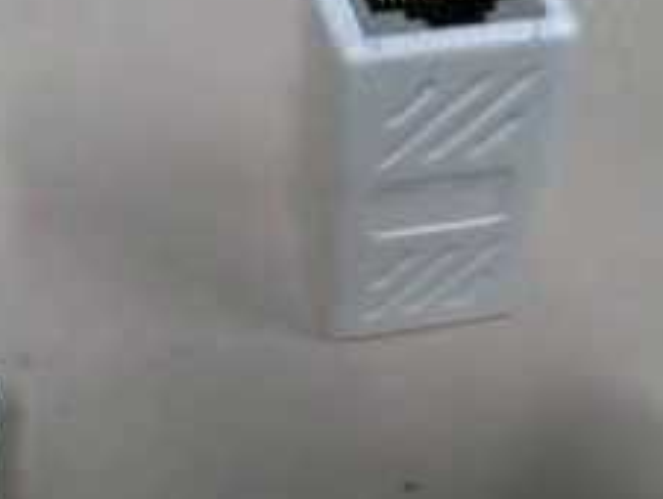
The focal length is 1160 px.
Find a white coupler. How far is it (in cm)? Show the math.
Location: (435, 124)
Endpoints: (325, 136), (551, 120)
Size in the image = sqrt((551 - 325)**2 + (136 - 120)**2) = 227 px
Actual size ~ 1.9 cm
Depth = focal length * actual size / size in the image = 1160 * 1.9 / 227 = 9.7 cm
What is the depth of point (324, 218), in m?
0.10
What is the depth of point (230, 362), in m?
0.11
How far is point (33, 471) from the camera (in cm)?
10.5
